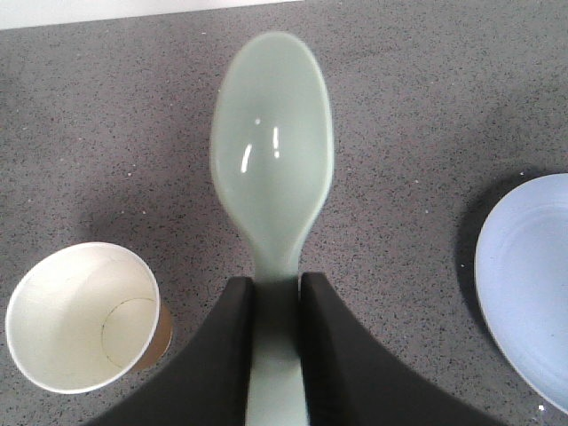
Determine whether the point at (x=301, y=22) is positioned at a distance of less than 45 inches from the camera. yes
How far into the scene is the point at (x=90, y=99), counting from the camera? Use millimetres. Looks like 481 millimetres.
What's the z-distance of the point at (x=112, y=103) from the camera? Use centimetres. Depth: 48.0 centimetres.
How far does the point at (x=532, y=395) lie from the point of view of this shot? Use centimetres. 36.9 centimetres.
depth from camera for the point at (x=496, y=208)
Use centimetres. Estimated at 41.3 centimetres.
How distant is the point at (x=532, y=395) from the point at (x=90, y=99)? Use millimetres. Just about 506 millimetres.
